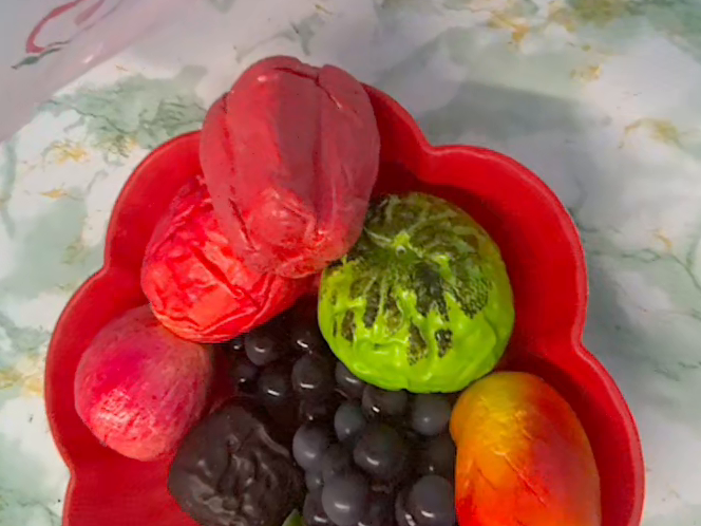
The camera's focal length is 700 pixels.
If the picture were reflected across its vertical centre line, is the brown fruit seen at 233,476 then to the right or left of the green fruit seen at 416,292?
right
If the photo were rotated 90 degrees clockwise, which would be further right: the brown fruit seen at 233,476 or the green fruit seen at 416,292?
the green fruit
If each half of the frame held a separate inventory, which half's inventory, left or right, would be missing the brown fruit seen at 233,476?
right
